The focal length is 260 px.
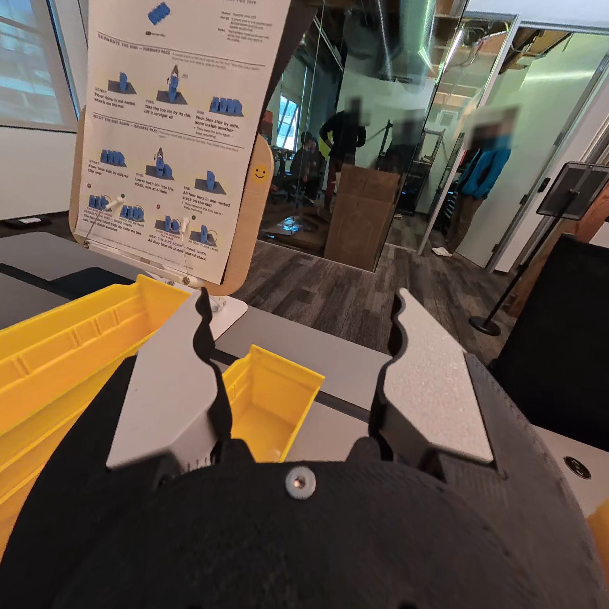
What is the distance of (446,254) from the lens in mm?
3777

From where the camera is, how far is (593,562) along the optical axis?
0.043 m

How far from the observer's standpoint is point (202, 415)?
0.219 ft

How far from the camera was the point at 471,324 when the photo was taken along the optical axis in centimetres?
217.3

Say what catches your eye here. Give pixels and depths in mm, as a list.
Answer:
- single bin (273, 402): 358 mm

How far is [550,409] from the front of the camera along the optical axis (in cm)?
58.6

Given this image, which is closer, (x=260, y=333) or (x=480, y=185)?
(x=260, y=333)

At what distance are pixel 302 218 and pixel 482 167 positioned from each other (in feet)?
7.490

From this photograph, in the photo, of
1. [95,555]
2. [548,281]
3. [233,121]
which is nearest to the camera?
[95,555]

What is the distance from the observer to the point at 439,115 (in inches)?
178.01

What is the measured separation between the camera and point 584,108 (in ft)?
8.469

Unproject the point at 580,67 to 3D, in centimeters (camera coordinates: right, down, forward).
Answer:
(279.9, -240.7, 259.0)

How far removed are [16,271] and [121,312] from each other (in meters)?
0.444

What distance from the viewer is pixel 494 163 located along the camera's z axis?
298.7 cm

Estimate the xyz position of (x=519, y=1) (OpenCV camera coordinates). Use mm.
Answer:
(1996, -2811, 2369)

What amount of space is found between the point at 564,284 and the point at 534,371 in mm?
198

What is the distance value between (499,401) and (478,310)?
286.5 centimetres

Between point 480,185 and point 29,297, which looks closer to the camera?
point 29,297
